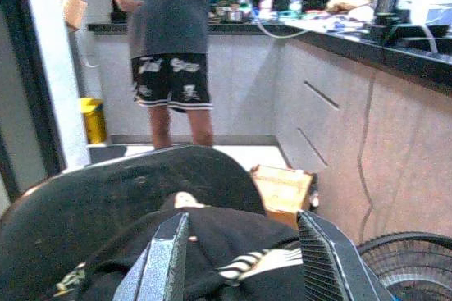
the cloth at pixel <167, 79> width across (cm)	25.6
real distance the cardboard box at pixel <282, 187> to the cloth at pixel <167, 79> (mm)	573
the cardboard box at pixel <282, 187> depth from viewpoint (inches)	49.7
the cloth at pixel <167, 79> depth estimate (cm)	115.7
